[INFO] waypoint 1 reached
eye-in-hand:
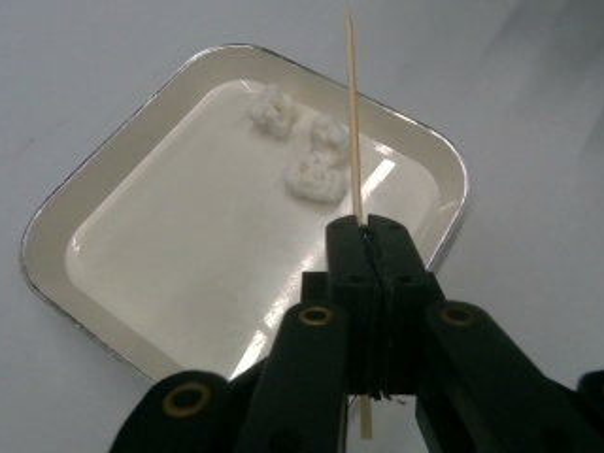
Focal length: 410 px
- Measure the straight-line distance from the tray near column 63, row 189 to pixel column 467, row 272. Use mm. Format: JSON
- {"result_mm": 177}
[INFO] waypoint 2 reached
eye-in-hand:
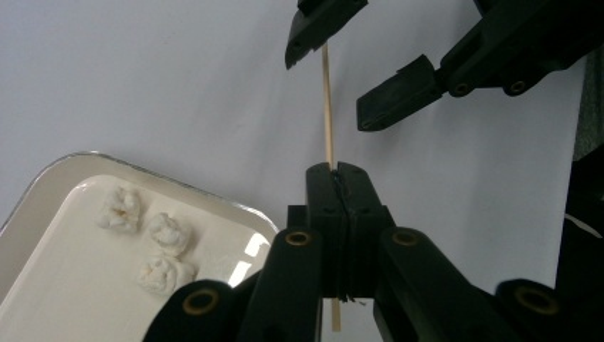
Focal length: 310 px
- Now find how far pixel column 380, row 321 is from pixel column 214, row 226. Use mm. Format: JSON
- {"result_mm": 117}
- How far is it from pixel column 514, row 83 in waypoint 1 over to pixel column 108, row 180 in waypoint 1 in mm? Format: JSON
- {"result_mm": 212}
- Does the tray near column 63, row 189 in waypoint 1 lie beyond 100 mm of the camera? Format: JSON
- {"result": true}
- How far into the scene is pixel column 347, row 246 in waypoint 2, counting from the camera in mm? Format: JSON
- {"result_mm": 81}
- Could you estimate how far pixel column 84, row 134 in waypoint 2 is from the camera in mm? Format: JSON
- {"result_mm": 195}
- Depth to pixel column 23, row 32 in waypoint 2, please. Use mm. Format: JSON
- {"result_mm": 224}
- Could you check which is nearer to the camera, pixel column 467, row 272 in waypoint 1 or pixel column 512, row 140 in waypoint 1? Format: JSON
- {"result": "pixel column 467, row 272 in waypoint 1"}
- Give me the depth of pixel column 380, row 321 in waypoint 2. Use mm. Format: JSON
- {"result_mm": 75}
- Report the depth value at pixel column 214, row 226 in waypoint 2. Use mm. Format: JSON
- {"result_mm": 170}
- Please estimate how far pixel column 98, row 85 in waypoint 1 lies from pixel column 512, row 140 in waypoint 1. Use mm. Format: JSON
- {"result_mm": 220}
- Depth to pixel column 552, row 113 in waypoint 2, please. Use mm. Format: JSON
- {"result_mm": 184}
